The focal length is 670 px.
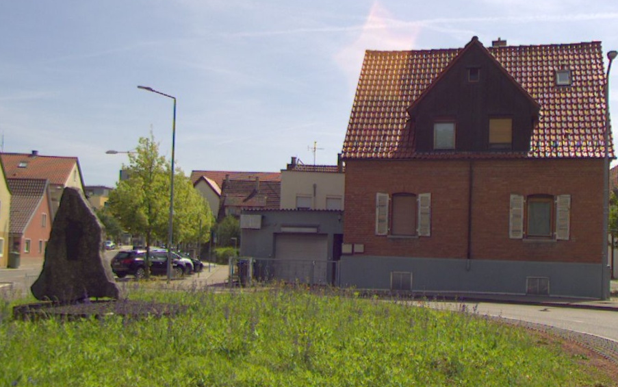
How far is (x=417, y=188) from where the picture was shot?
24.7 metres

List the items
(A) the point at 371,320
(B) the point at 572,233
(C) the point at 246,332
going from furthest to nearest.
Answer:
(B) the point at 572,233 > (A) the point at 371,320 > (C) the point at 246,332

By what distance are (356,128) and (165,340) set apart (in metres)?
20.1

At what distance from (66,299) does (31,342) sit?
6.47 ft

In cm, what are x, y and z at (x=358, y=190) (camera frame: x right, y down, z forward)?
(190, -10, 2530)

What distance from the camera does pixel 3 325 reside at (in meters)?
7.56

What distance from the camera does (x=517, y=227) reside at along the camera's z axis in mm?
23629

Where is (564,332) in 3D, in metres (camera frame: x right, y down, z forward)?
(3.74, 1.95, 9.68)

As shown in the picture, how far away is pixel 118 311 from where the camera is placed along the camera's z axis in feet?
26.6

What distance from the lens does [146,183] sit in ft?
116

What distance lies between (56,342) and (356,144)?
19585 mm

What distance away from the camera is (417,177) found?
24.8 meters

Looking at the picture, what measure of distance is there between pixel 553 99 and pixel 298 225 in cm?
1111

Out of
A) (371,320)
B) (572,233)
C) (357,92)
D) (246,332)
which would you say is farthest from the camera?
(357,92)

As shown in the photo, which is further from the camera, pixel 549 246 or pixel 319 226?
pixel 319 226

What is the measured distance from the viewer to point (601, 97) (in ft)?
74.4

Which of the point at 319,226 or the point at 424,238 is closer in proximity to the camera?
the point at 424,238

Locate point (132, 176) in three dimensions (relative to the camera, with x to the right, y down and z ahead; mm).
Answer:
(-8998, -802, 34702)

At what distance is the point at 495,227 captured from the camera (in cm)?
2385

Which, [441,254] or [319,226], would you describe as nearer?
[441,254]

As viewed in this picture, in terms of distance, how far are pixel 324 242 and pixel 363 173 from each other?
4180 mm

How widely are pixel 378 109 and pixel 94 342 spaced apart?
21.8 m

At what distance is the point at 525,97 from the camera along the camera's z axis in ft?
78.9
